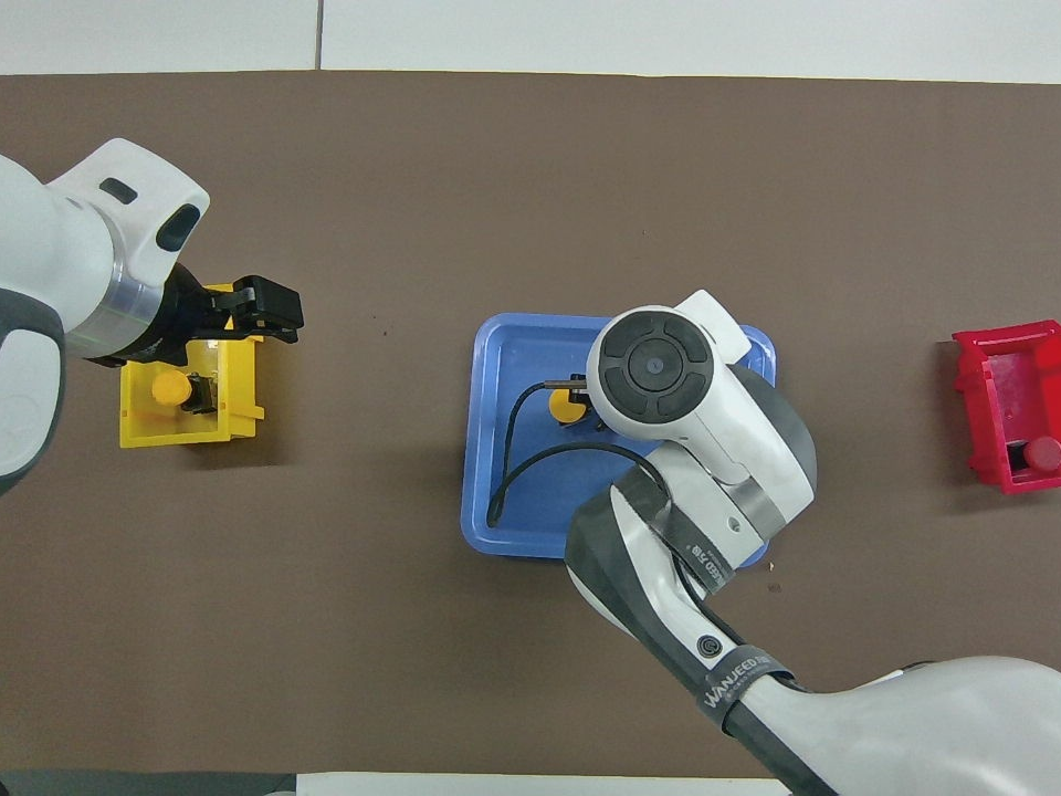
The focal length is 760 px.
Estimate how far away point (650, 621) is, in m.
0.45
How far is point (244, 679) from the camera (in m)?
0.81
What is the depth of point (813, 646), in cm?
82.5
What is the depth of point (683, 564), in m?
0.46
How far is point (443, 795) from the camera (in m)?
0.81
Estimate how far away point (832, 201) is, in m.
0.88
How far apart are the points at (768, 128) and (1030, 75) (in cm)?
32.0
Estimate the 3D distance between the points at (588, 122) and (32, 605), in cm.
82.6
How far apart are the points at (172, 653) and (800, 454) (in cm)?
73.0
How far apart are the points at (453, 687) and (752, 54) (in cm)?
80.5
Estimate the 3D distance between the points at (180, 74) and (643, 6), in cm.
56.4
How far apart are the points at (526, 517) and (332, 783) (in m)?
0.35
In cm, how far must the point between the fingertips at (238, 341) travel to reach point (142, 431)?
26.2
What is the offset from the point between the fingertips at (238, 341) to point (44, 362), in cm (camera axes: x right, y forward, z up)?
4.4, -26.1, -3.0
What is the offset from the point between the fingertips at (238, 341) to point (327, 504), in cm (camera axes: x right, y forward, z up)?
-1.5, 22.0, -16.5
